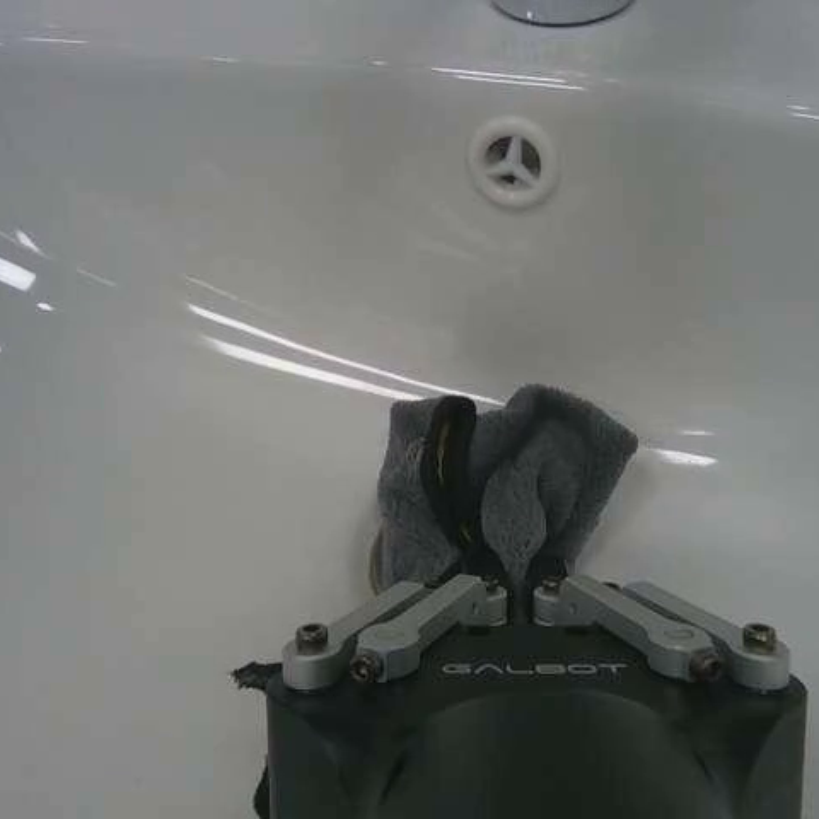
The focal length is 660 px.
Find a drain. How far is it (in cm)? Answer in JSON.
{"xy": [511, 152], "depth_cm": 19.3}
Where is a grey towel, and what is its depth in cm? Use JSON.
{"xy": [529, 512], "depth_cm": 17.9}
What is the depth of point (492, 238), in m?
0.209
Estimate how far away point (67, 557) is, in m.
0.244
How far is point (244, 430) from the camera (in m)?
0.249
